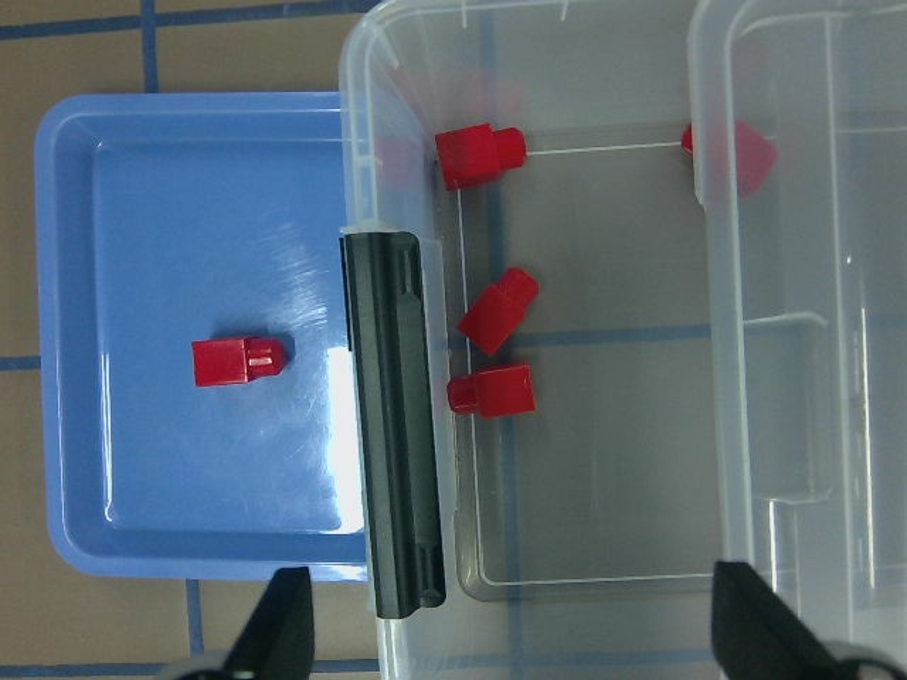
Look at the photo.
### How far to go forward till I'm level with the red block near column 499, row 390?
267mm.

### In the camera on the hand, the lid near column 190, row 208 is how much up or down from the gripper center line?
Up by 117mm.

### Relative to the hand, does the lid near column 190, row 208 fall on the left or right?
Left.

### depth of the lid near column 190, row 208
467mm.

